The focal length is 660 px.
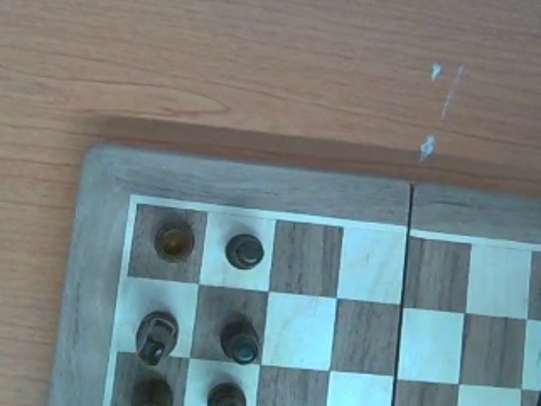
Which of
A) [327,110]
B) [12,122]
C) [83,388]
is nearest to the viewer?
[83,388]

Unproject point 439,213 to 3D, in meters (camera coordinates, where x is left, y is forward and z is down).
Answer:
(-0.074, 0.294, 0.004)

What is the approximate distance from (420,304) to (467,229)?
39 mm

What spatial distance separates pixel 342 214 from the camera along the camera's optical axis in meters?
0.288

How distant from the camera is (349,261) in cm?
28.7

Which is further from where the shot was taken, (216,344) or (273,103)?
(273,103)

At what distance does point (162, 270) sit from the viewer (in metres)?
0.276

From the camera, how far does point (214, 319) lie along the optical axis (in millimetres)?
278

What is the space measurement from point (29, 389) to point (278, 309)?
4.55 inches

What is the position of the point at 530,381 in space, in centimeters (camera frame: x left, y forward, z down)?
(-11.5, 29.7, 7.9)

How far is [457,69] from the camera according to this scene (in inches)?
12.79

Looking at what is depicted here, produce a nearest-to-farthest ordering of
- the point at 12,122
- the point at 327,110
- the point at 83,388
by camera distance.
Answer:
1. the point at 83,388
2. the point at 12,122
3. the point at 327,110

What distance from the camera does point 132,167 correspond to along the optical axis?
0.276 metres

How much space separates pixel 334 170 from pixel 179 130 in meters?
0.075

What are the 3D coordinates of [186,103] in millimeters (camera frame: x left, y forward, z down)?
(39, 305, -47)

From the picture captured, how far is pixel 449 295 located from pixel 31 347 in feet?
0.607

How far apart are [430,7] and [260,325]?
176 millimetres

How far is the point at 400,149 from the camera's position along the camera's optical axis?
1.046ft

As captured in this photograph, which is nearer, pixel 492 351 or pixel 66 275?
pixel 66 275

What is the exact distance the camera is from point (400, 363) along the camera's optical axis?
0.947 ft

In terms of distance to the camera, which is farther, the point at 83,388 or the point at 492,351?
the point at 492,351

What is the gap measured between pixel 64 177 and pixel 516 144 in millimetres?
218

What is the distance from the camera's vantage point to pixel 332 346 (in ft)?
0.934
